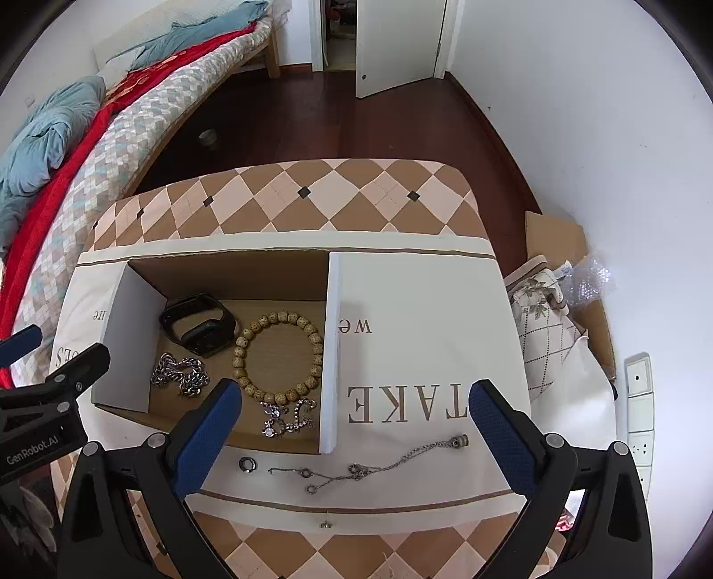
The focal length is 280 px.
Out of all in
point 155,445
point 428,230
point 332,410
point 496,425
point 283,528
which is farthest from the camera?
point 428,230

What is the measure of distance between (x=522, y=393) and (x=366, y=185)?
26.7 cm

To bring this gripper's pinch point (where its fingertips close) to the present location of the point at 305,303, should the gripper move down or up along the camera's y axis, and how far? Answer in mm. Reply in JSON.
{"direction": "up", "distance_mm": 36}

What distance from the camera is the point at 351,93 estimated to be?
1.25 meters

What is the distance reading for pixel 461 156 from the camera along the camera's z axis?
1.02m

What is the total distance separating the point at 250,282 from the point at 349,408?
4.88 inches

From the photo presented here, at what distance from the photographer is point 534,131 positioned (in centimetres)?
72.4

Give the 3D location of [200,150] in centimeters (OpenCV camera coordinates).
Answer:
(-75.1, -74.5, 103.7)

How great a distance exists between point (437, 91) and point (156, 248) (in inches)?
72.84

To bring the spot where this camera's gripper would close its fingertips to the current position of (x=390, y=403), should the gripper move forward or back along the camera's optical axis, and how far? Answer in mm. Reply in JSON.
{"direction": "forward", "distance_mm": 71}

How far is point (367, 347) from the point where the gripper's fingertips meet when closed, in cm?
9.0

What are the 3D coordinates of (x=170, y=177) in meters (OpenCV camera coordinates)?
(-0.854, -0.584, 0.967)

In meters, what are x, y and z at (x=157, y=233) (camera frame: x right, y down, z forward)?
(-0.240, -0.085, 0.265)

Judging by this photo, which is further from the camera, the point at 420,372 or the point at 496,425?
the point at 420,372

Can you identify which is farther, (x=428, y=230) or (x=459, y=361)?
(x=428, y=230)

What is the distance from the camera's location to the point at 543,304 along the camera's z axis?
0.50 meters

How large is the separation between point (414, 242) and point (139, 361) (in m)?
0.28

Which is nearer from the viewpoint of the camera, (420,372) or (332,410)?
(332,410)

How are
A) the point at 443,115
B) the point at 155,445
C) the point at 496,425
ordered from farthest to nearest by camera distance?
the point at 443,115
the point at 496,425
the point at 155,445

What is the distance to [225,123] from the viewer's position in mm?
1136

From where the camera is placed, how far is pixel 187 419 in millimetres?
74

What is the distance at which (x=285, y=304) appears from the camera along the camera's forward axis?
0.23 m

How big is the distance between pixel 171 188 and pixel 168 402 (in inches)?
11.19

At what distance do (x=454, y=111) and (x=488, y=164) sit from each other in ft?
1.68

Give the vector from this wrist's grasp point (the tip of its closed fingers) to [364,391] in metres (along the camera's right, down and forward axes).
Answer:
(0.006, 0.032, 0.075)

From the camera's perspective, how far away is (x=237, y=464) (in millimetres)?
176

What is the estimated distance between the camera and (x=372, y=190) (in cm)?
28.7
